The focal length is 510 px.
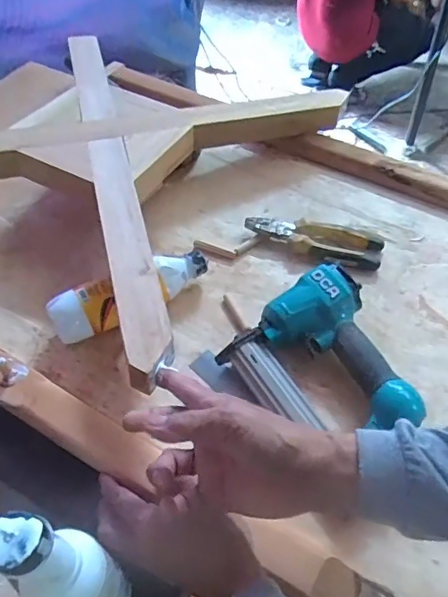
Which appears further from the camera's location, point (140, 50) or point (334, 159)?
point (140, 50)

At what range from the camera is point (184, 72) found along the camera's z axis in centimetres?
165.8

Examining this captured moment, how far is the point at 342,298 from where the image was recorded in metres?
0.538

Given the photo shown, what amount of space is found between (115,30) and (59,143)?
0.816 meters

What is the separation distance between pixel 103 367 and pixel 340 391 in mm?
256

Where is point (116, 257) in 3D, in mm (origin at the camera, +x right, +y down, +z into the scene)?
(-110, -42, 531)

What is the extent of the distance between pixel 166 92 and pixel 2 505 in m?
0.658

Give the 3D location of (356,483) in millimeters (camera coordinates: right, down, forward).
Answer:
(90, 126, 340)

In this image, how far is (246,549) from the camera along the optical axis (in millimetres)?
385

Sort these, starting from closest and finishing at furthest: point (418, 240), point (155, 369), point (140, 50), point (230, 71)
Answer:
point (155, 369), point (418, 240), point (140, 50), point (230, 71)

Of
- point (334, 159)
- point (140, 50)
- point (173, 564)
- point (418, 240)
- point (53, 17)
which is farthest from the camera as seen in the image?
point (140, 50)

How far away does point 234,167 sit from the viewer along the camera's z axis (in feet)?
2.528

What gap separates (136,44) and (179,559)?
4.470 feet

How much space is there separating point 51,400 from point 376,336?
0.355 metres

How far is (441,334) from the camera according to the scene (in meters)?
0.572

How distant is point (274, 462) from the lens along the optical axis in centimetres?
34.1

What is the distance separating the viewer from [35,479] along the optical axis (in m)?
0.513

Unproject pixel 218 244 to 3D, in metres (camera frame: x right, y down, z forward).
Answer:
(-0.006, -0.070, 0.668)

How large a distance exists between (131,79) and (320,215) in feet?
1.366

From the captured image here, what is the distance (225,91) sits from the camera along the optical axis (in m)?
2.238

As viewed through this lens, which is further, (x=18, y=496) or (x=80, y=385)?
(x=80, y=385)

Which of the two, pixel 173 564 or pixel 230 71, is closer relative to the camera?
pixel 173 564

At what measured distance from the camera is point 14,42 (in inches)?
43.78
